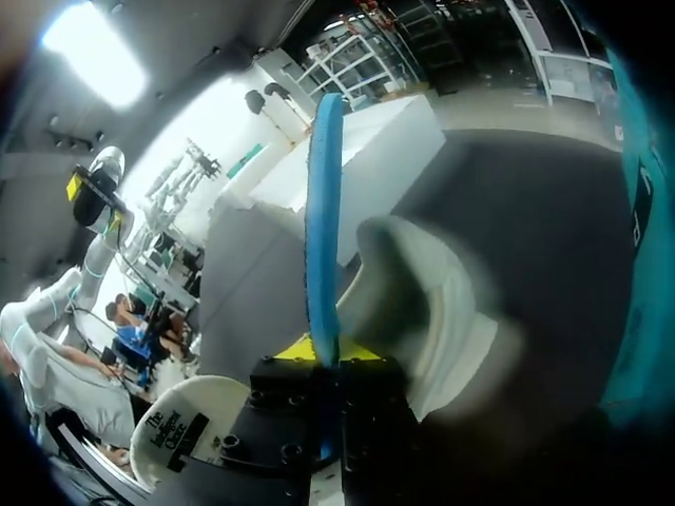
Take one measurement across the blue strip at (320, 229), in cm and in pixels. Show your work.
Actual size ≈ 1.2 cm
Endpoints: (305, 229), (337, 230)
Apparent size = sqrt((337 - 305)^2 + (230 - 229)^2) = 32 px
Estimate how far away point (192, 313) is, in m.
1.63
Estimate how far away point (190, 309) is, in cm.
165.7
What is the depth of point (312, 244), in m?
0.08
